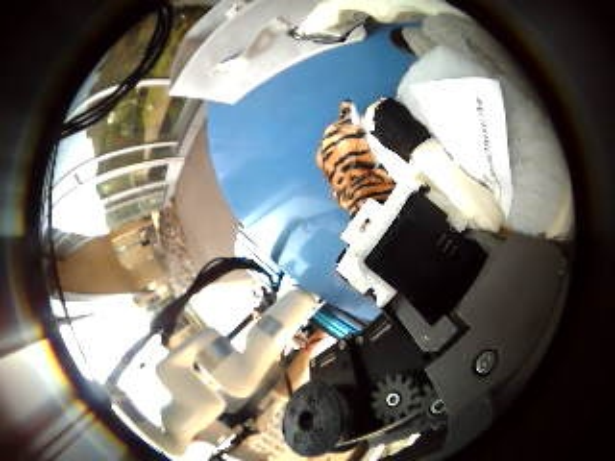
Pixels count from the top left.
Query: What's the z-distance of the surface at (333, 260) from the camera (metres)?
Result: 0.271
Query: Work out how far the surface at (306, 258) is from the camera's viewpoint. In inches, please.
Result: 12.0
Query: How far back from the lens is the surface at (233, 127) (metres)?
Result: 0.288
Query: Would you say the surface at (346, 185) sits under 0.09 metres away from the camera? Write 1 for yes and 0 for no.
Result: 0
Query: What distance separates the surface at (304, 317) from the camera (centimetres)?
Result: 35.6
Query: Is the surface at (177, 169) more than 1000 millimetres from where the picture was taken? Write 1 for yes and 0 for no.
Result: 1
